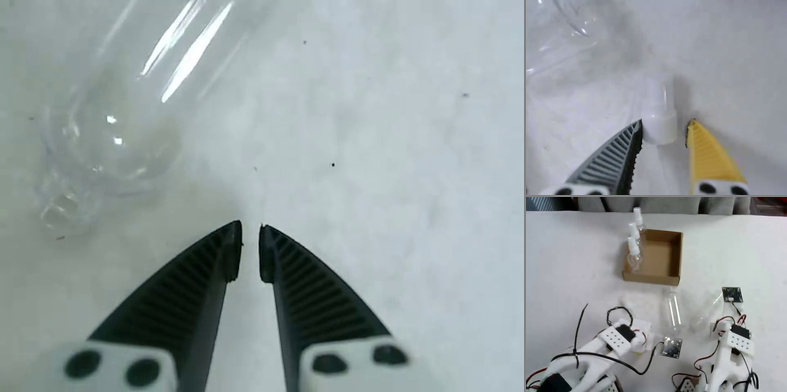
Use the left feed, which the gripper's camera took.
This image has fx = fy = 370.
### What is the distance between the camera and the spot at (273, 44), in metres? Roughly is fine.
0.13 m

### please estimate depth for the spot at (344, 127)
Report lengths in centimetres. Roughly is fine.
14 cm

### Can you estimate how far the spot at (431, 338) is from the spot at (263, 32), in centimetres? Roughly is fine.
14 cm

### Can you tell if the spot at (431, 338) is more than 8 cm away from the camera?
Yes

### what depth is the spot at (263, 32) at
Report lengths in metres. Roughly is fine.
0.13 m

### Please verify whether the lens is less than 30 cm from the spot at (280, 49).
Yes

